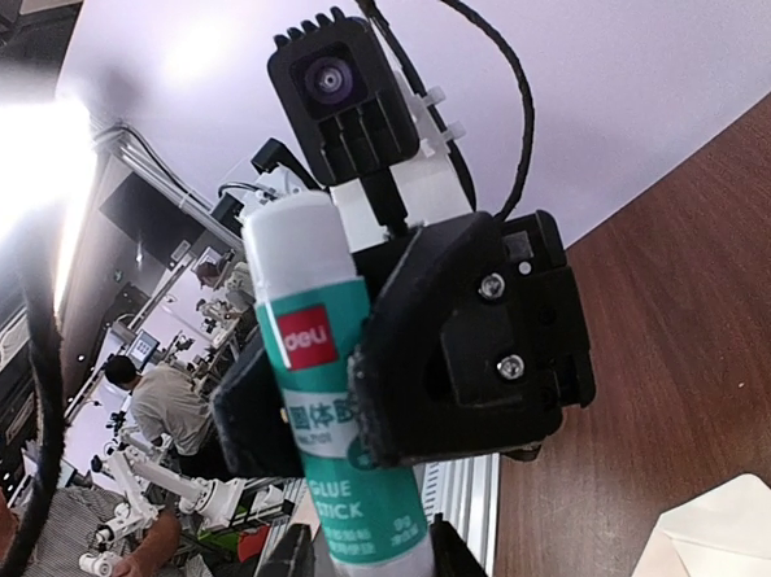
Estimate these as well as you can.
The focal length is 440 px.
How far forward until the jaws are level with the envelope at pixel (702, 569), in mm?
approximately 62 mm

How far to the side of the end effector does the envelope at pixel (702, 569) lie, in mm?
right 255 mm

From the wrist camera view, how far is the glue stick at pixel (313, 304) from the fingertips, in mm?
approximately 63 mm

